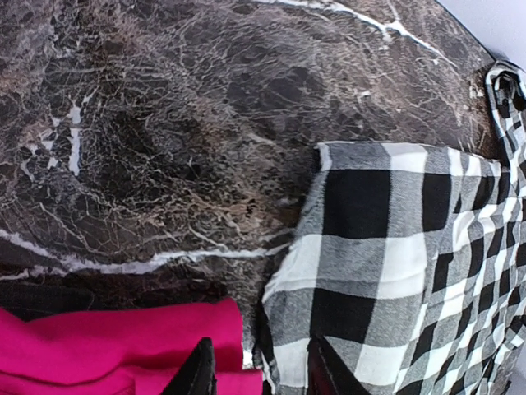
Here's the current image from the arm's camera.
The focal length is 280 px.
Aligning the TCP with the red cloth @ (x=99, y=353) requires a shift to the left.
